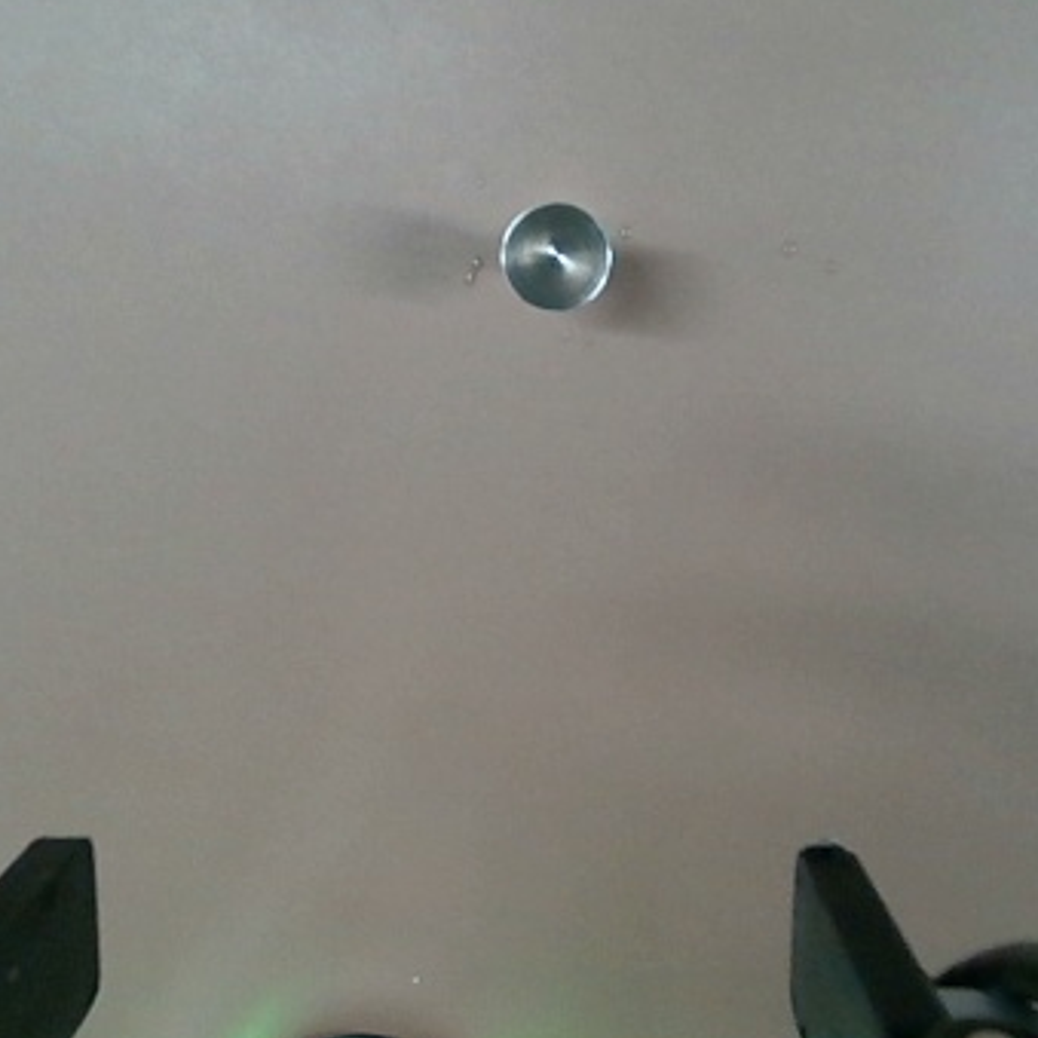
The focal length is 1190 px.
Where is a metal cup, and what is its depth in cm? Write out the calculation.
Position in the image: (555, 255)
Edges: (533, 208), (581, 304)
Apparent size = √((581 - 533)² + (304 - 208)²) = 107 px
Actual size ≈ 4.9 cm
Distance from the camera = focal length × actual size / apparent size = 1190 × 4.9 / 107 = 54.5 cm
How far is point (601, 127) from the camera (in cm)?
62.1
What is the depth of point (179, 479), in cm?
66.8
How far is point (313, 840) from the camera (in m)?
0.71
